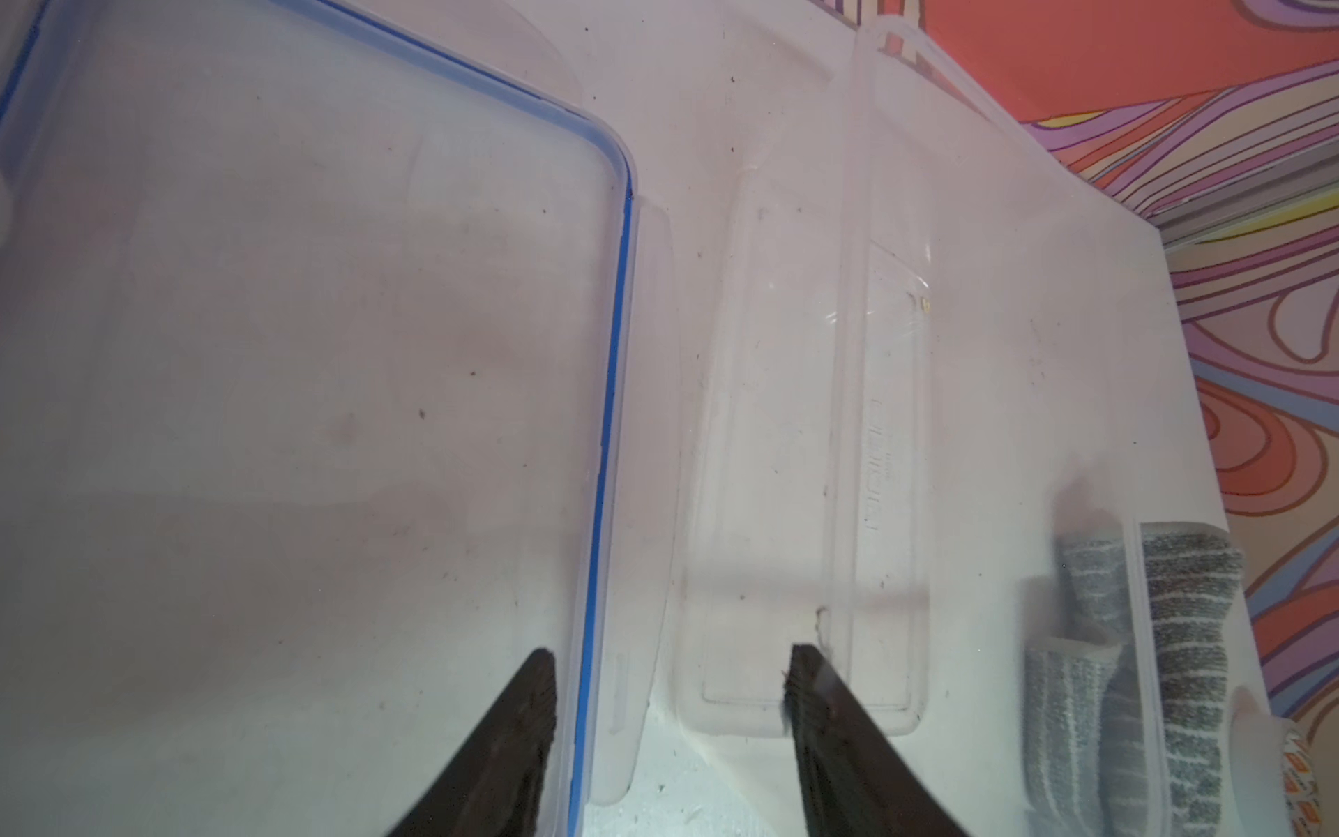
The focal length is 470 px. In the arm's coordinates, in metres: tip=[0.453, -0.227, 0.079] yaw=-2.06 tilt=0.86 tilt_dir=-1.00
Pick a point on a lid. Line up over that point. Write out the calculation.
Lid: pixel (289, 326)
Where the gripper would land: (575, 628)
Gap right in the picture ≈ -0.084 m
Gap up in the picture ≈ 0.079 m
Picture right, in the arm's axes = (cos(yaw), sin(yaw)) = (cos(-2.06), sin(-2.06)) = (-0.470, -0.883)
Picture up, in the arm's axes = (-sin(yaw), cos(yaw)) = (0.883, -0.470)
Move = gap right × picture right + gap up × picture up = -0.084 × (-0.470, -0.883) + 0.079 × (0.883, -0.470) = (0.109, 0.037) m
Target = tip + move = (0.453, -0.227) + (0.109, 0.037) = (0.562, -0.190) m
Length of the move = √(0.109² + 0.037²) = 0.115 m
Lined up to begin with (within 0.02 m)? 0.115 ≥ 0.02, so no
